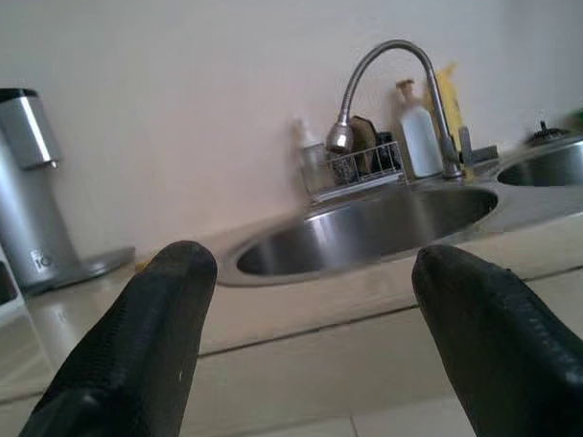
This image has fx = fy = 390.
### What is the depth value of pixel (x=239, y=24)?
roughly 80.6cm

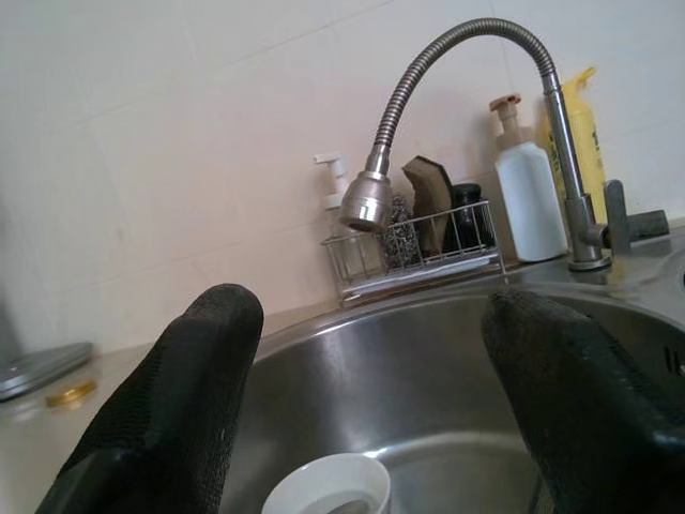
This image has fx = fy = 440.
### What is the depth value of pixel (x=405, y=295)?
roughly 51.3cm

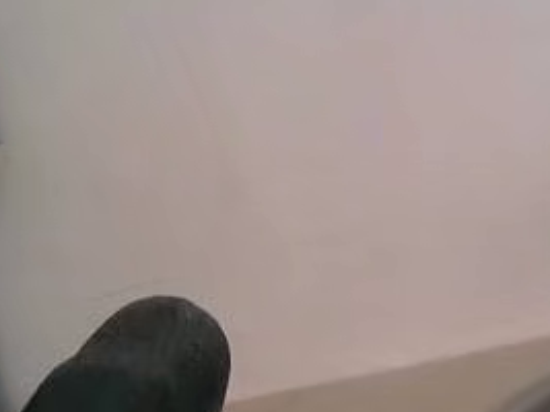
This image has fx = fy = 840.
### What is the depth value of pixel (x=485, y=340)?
roughly 64.4cm

